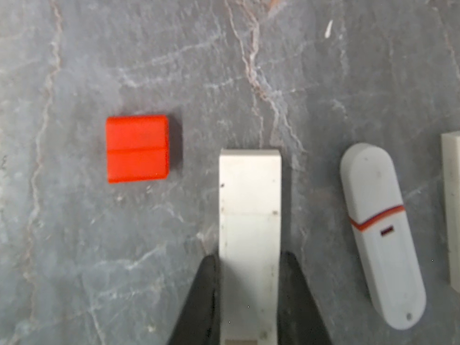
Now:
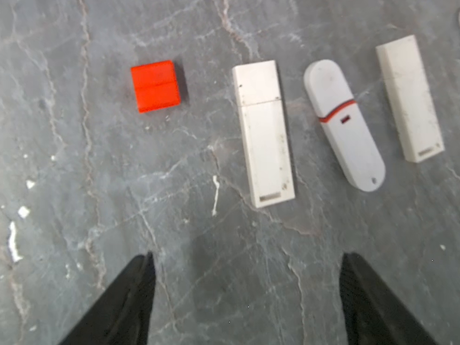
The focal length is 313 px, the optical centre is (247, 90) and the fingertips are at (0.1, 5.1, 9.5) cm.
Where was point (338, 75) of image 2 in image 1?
[388, 171]
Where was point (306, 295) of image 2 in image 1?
out of view
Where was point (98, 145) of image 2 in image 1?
[48, 211]
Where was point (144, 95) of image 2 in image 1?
[118, 161]
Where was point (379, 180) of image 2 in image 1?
[415, 317]
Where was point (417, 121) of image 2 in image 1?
out of view
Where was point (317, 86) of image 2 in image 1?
[358, 182]
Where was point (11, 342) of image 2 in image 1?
out of view
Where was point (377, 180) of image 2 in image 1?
[413, 316]
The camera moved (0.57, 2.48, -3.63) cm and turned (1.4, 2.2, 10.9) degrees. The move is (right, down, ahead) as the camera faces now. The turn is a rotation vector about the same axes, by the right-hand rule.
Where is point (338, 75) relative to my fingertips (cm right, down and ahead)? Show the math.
Same point in image 1: (388, 171)
Lens distortion: small
Without the rotation = (388, 171) rotated by (-1.4, -2.2, -10.9) degrees = (388, 151)
Disparity in y = 151 − 75 = 76 px
Pixels from centre = 151 − 90 = 61 px
Depth = (focal length × move down − pixels from centre × move ahead) / disparity = (313 × 2.48 − 61 × (-3.63)) / 76 = (776.24 − (-221.43)) / 76 = 997.67 / 76 = 13.1 cm
Right of the camera = (x − centre x) × depth / focal length = (338 − 247) × 13.1 / 313 = 3.8 cm
Down from the camera = (y − centre y) × depth / focal length = (75 − 90) × 13.1 / 313 = -0.6 cm
From the fingertips = (right, down, depth) − fingertips = (3.8, -0.6, 13.1) − (0.1, 5.1, 9.5) = (3.7, -5.7, 3.6) cm
Between the fingers? no
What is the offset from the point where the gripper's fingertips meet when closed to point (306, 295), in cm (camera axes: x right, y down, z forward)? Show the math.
Same point in image 1: out of view, so can't triangulate
Depth ≈ 14.1 cm
Right of the camera ≈ 2.7 cm
Down from the camera ≈ 8.6 cm
From the fingertips = (right, down, depth) − fingertips = (2.7, 8.6, 14.1) − (0.1, 5.1, 9.5) = (2.6, 3.5, 4.6) cm
Between the fingers? no
